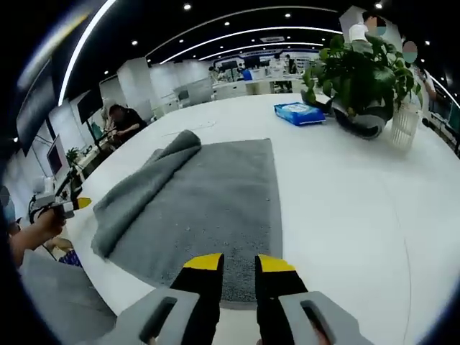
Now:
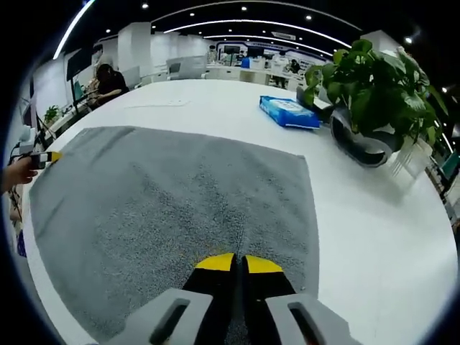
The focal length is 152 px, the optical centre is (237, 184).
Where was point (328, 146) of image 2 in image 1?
[336, 131]
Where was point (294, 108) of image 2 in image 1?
[303, 109]
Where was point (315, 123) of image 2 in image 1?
[321, 116]
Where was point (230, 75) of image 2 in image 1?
[237, 90]
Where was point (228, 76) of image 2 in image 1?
[235, 92]
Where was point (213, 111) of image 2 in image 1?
[241, 125]
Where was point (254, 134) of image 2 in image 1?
[279, 135]
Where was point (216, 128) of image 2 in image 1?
[250, 137]
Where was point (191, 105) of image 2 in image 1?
[220, 124]
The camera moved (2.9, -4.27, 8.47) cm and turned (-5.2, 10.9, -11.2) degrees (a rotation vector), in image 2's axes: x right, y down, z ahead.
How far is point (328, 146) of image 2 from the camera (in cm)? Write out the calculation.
Same point in image 1: (336, 131)
Lens distortion: too large to triangulate
Depth ≈ 28.0 cm
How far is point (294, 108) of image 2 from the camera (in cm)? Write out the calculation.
Same point in image 1: (303, 109)
Lens distortion: too large to triangulate
Depth ≈ 32.0 cm
